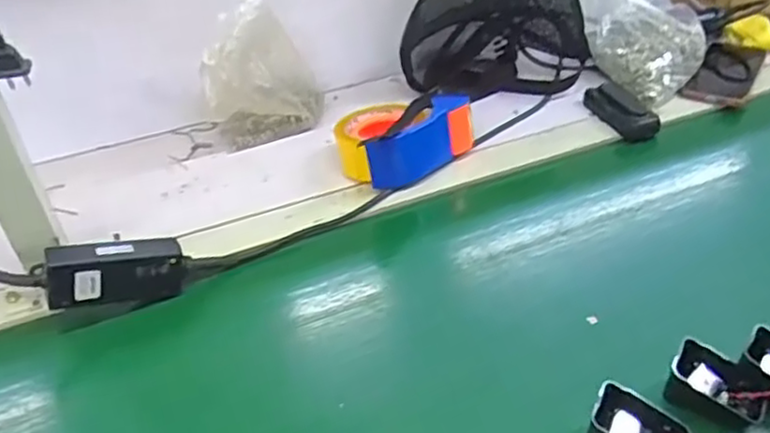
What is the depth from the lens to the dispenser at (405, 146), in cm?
78.1
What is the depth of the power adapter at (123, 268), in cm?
61.6
